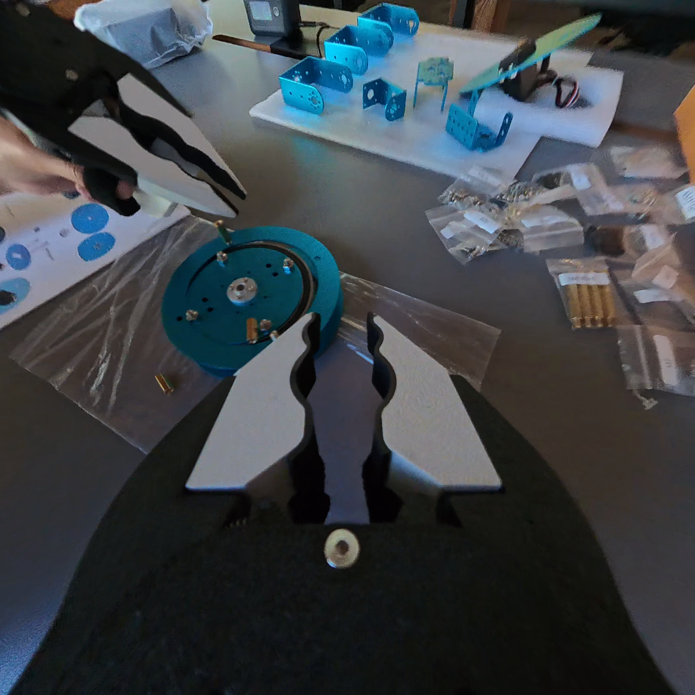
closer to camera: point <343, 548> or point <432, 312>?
Looks like point <343, 548>.

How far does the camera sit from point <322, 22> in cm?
Approximately 48.1 cm.

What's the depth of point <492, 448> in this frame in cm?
The camera is 7.1 cm from point <492, 448>.

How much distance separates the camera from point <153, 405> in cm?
Point <153, 405> sits about 19.1 cm away.

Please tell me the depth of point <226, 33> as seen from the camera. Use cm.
48.9 cm or so.

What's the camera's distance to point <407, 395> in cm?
Looks like 8.7 cm.

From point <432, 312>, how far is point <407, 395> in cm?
Looks like 13.2 cm.

